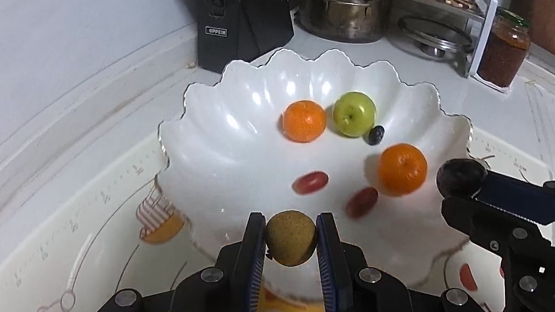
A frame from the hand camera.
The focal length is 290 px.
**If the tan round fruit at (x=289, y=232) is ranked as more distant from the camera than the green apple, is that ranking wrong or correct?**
wrong

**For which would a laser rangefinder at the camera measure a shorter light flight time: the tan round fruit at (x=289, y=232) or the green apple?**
the tan round fruit

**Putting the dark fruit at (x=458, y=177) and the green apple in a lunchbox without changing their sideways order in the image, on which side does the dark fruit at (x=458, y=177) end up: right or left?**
right

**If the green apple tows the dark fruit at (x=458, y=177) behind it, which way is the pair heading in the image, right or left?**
left

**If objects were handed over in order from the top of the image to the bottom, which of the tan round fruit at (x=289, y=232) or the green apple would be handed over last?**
the tan round fruit

